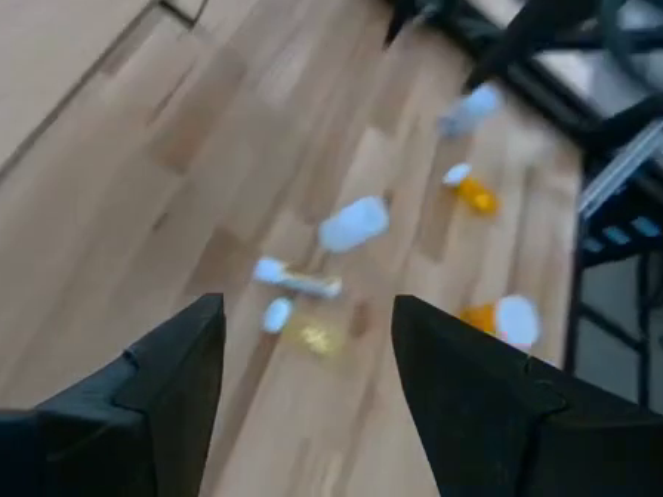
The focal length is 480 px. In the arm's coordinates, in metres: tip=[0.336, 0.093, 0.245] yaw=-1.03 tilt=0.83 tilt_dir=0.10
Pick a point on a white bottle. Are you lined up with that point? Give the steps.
White bottle: pixel (361, 221)
Going straight down, the gripper lands at: (130, 389)
Gap right in the picture: about 0.160 m
Gap up in the picture: about 0.133 m
Picture right, in the arm's axes = (cos(yaw), sin(yaw)) = (cos(-1.03), sin(-1.03)) = (0.515, -0.857)
Picture up, in the arm's axes = (-sin(yaw), cos(yaw)) = (0.857, 0.515)
Move = gap right * picture right + gap up * picture up = 0.160 * (0.515, -0.857) + 0.133 * (0.857, 0.515) = (0.196, -0.069) m
Goal = tip + move = (0.336, 0.093) + (0.196, -0.069) = (0.532, 0.024) m
Distance to move = sqrt(0.196^2 + (-0.069)^2) = 0.208 m
Lined up (within 0.02 m)? 0.208 >= 0.02, so no
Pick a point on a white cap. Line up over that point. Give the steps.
White cap: pixel (515, 311)
Going straight down, the gripper lands at: (130, 389)
Gap right in the picture: about 0.315 m
Gap up in the picture: about 0.072 m
Picture right, in the arm's axes = (cos(yaw), sin(yaw)) = (cos(-1.03), sin(-1.03)) = (0.515, -0.857)
Picture up, in the arm's axes = (-sin(yaw), cos(yaw)) = (0.857, 0.515)
Move = gap right * picture right + gap up * picture up = 0.315 * (0.515, -0.857) + 0.072 * (0.857, 0.515) = (0.224, -0.233) m
Goal = tip + move = (0.336, 0.093) + (0.224, -0.233) = (0.560, -0.140) m
Distance to move = sqrt(0.224^2 + (-0.233)^2) = 0.323 m
Lined up before the move (within 0.02 m)? 0.323 >= 0.02, so no
